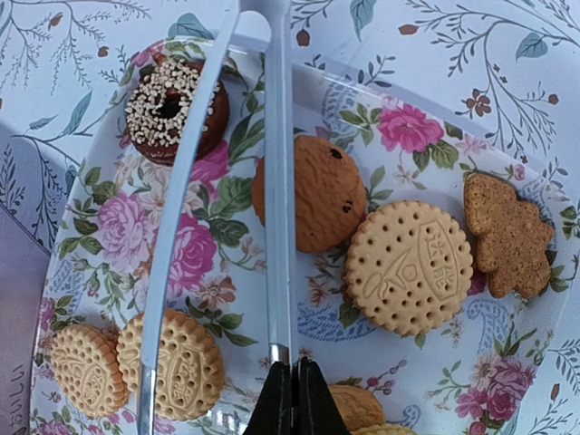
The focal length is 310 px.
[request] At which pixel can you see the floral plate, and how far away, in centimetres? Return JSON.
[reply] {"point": [245, 304], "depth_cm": 11.5}
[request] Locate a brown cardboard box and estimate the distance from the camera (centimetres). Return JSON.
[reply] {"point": null, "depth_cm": null}
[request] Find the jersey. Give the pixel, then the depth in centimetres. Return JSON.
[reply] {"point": null, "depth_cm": null}
